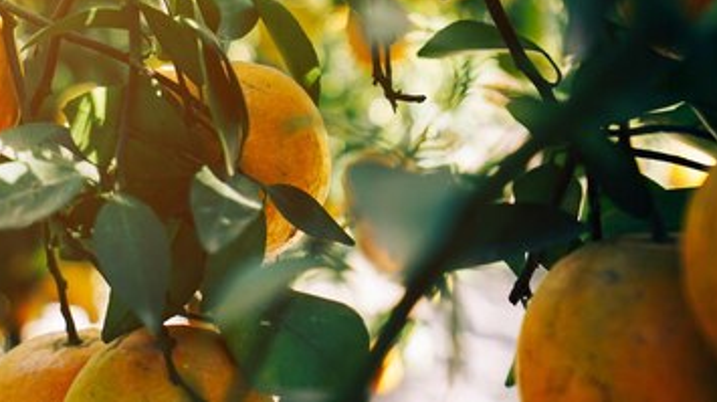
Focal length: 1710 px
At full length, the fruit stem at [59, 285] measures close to 1.5 in.
